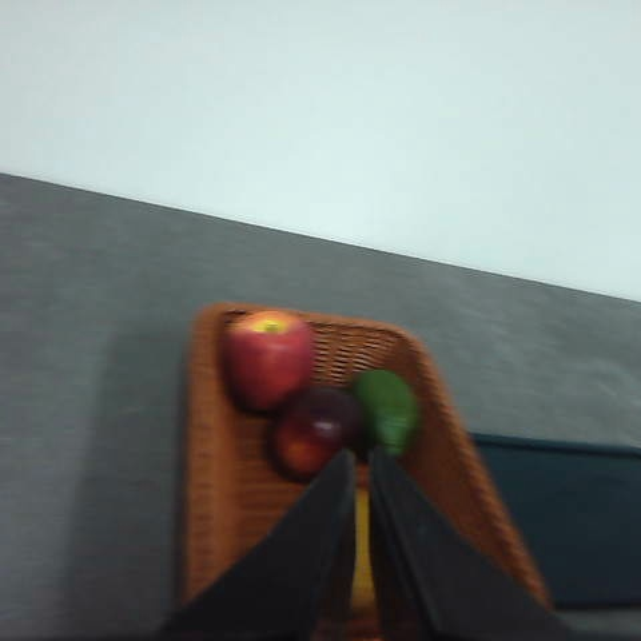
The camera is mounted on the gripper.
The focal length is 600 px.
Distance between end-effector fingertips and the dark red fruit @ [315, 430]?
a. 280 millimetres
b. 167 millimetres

a

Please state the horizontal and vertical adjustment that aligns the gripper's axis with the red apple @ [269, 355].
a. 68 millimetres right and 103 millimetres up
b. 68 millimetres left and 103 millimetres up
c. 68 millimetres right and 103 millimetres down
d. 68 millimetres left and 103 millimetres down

d

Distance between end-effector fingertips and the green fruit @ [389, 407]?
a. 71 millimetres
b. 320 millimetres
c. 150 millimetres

b

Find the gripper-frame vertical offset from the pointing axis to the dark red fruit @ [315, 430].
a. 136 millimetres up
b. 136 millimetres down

b

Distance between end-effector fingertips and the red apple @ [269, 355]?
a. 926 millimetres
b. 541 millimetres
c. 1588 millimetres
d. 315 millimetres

d

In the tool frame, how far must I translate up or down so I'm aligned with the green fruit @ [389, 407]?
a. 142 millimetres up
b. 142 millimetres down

b

